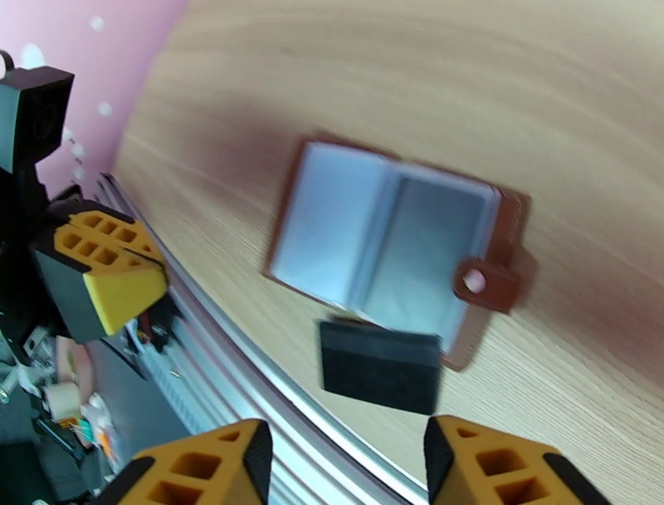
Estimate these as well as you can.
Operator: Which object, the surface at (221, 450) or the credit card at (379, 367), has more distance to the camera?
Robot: credit card at (379, 367)
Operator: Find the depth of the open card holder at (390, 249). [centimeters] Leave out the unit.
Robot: 20.3
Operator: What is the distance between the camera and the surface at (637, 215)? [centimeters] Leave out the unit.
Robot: 13.5
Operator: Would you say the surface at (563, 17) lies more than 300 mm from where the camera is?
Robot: no
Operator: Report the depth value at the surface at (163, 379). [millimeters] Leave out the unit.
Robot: 354
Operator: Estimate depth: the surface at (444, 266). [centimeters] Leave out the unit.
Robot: 18.7
